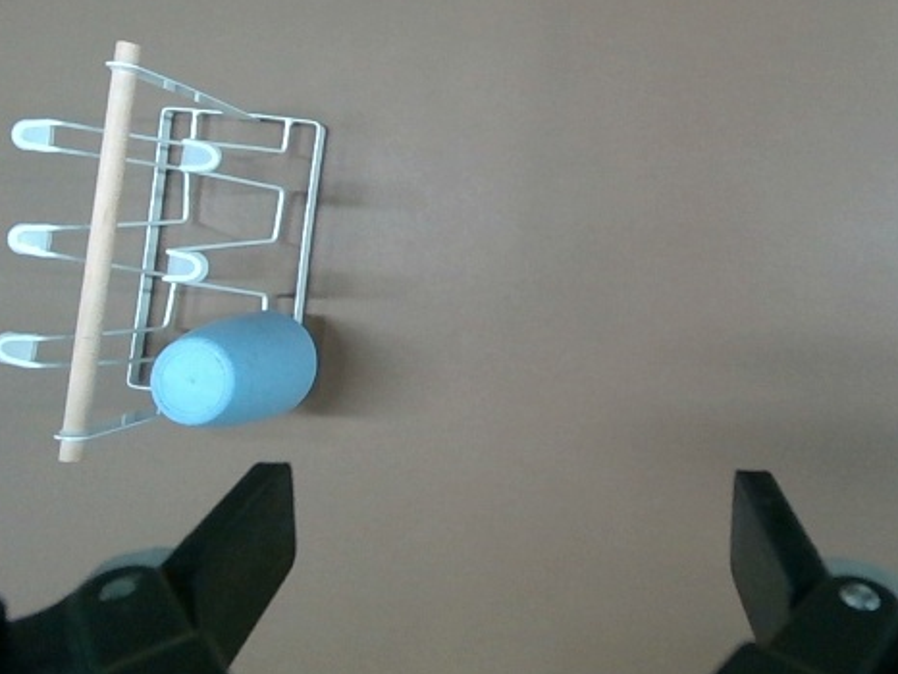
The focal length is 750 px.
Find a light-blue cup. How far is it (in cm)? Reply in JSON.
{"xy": [239, 370], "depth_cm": 44.9}
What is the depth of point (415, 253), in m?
0.601
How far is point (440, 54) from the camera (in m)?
0.608
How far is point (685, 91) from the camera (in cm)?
60.3
